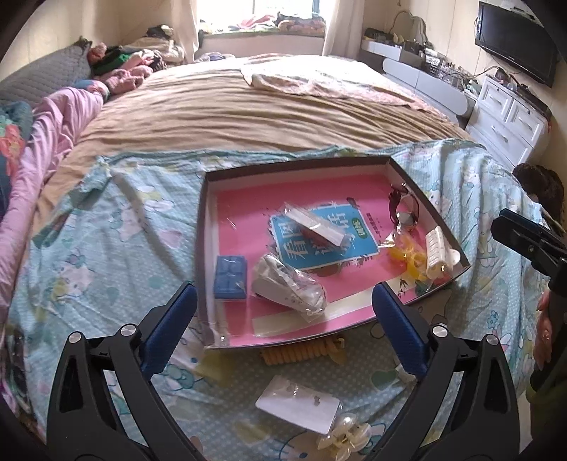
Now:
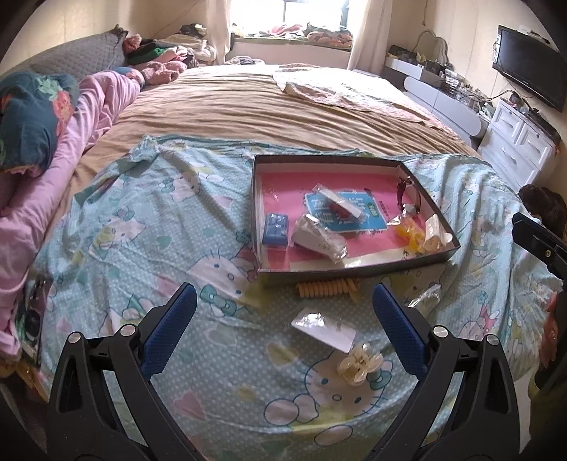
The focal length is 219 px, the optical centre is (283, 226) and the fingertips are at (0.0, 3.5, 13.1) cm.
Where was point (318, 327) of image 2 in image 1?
[291, 404]
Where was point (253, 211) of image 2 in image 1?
[201, 254]
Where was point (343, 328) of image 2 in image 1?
[322, 401]
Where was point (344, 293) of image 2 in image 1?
[323, 355]
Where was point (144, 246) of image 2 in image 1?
[96, 299]
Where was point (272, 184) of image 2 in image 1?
[230, 206]
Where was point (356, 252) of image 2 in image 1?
[339, 294]
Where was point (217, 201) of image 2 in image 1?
[163, 240]
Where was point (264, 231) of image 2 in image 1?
[215, 283]
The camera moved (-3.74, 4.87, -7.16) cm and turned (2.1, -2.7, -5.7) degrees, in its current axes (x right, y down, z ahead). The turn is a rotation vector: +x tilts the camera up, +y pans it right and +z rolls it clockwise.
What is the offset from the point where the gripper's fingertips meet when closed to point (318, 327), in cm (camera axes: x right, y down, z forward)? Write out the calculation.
Same point in image 1: (291, 404)
Lens distortion: too large to triangulate
Estimated depth: about 19.8 cm
Right of the camera: about 3.6 cm
Down from the camera: about 10.0 cm
Offset = (right, down, depth) - fingertips = (3.6, 10.0, 19.8) - (0.0, 3.5, 13.1) = (3.6, 6.5, 6.7) cm
Between the fingers? no
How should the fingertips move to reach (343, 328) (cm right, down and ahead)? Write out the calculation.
Same point in image 1: (322, 401)
Lens distortion: too large to triangulate
Estimated depth: about 20.4 cm
Right of the camera: about 6.3 cm
Down from the camera: about 10.7 cm
Offset = (right, down, depth) - fingertips = (6.3, 10.7, 20.4) - (0.0, 3.5, 13.1) = (6.3, 7.2, 7.3) cm
Between the fingers? no
